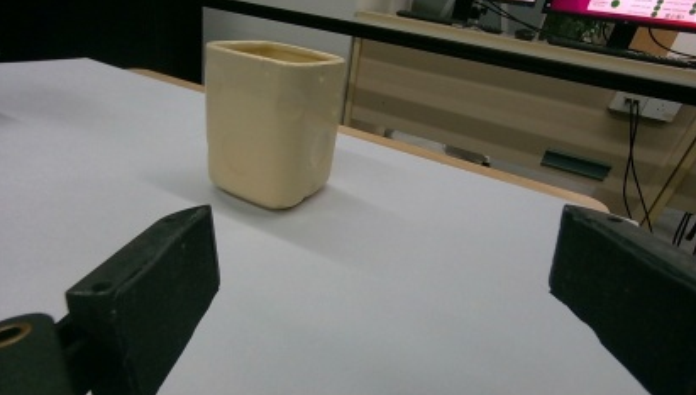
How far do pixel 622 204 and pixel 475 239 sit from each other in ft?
4.189

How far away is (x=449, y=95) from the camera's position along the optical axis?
1.370 meters

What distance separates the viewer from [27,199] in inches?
9.76

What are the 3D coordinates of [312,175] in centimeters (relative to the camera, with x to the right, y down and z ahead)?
(-2.7, -1.7, 28.6)

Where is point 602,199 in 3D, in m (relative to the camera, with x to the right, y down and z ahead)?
(0.893, 0.006, 1.276)

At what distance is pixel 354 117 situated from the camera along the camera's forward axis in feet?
5.204

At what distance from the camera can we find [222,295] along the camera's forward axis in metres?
0.197

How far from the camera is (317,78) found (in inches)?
9.56

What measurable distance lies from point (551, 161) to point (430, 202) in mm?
1179

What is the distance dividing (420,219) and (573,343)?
134mm

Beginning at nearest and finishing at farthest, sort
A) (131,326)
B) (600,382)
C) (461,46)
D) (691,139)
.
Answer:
(131,326) → (600,382) → (461,46) → (691,139)

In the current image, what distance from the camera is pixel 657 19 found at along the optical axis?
4.130 feet

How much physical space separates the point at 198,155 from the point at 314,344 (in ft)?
0.782

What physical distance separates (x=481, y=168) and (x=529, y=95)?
0.940 meters

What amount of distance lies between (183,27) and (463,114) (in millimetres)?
1122

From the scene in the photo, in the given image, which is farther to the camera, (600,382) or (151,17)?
(151,17)

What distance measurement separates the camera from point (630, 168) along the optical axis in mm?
1186

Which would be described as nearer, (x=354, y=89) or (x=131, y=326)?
(x=131, y=326)

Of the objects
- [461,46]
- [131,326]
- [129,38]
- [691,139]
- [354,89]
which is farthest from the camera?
[354,89]

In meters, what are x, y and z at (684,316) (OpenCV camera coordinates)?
(0.056, 0.020, 0.060)

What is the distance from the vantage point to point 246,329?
0.180 metres

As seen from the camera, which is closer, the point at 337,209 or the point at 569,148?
the point at 337,209

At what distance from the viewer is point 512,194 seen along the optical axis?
37.5 cm
